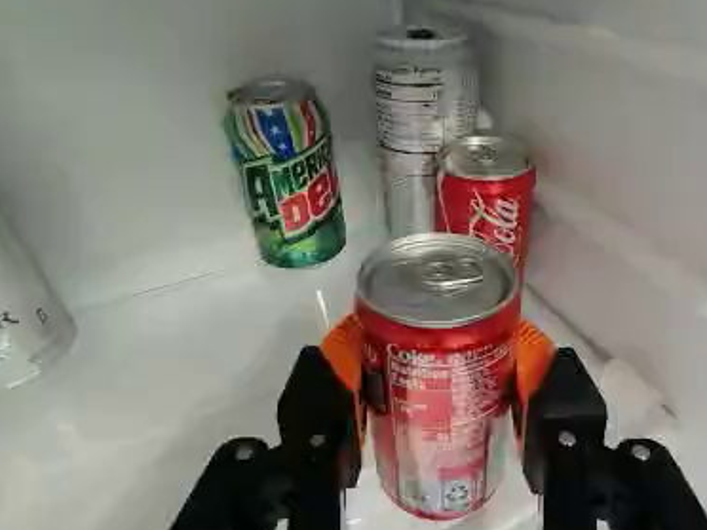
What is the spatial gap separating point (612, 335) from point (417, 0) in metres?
0.252

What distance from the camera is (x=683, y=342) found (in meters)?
0.184

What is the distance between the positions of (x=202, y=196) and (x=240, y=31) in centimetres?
11.4

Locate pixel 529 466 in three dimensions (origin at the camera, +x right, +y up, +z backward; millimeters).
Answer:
(52, -60, -128)

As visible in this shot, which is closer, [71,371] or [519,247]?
[519,247]

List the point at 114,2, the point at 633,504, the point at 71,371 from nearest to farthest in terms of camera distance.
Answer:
the point at 633,504 → the point at 114,2 → the point at 71,371

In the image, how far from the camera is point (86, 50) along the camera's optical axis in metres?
0.285

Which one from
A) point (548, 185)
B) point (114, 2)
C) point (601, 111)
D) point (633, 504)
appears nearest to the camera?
point (633, 504)

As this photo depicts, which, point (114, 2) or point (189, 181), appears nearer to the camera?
point (114, 2)

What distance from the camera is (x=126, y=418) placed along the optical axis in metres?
0.393

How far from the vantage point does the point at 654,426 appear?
0.670ft

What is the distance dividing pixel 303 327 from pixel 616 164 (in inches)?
11.55

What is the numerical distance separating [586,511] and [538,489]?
2.5cm

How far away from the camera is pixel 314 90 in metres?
0.305

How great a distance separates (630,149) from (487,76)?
0.110 m

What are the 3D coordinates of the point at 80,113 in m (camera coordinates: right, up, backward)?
(-0.158, 0.090, -0.300)

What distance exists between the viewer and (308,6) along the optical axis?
30.6 cm

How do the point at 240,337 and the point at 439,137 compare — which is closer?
the point at 439,137

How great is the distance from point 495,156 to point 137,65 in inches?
8.65

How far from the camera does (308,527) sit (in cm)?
10.8

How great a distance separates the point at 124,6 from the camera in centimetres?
28.0

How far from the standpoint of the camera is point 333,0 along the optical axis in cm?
30.8

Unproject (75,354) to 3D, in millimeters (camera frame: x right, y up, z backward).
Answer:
(-192, -63, -362)
